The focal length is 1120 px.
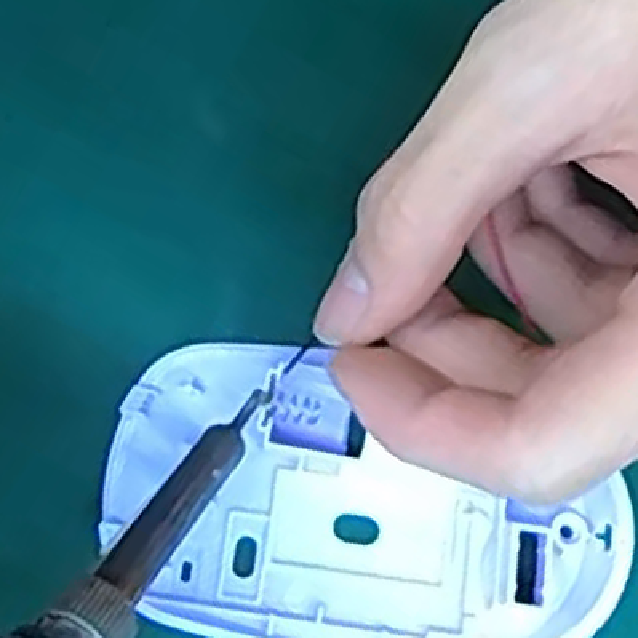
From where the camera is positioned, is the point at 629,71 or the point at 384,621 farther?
the point at 384,621

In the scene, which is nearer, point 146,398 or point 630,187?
point 630,187

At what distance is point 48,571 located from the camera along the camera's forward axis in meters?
0.214

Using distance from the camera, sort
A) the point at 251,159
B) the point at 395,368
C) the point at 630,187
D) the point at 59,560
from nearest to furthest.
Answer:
the point at 630,187, the point at 395,368, the point at 59,560, the point at 251,159

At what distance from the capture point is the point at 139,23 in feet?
0.826

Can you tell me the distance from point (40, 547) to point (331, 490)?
0.188 feet

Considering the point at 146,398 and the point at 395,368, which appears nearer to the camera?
the point at 395,368

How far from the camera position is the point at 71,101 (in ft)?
0.815

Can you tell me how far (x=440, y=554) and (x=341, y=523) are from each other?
2.0 cm

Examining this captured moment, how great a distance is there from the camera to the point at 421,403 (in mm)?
185

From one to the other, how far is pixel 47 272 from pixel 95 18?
6.2 cm

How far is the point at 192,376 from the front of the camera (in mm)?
225

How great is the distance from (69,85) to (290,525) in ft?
0.361

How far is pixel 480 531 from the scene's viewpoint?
22.0 cm

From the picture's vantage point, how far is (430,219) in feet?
0.621

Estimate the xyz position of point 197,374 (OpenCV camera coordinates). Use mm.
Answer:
(-25, 11, 225)

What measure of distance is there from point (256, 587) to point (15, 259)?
0.085 meters

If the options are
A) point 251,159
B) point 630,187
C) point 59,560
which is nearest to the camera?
point 630,187

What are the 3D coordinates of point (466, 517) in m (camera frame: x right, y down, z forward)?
(0.028, 0.038, 0.221)

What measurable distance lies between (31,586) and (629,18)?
14.7cm

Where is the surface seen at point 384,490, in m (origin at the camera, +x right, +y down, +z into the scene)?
(0.013, 0.033, 0.223)

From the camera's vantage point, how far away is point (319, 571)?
21.9 cm

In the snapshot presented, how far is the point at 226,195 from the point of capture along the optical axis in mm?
241
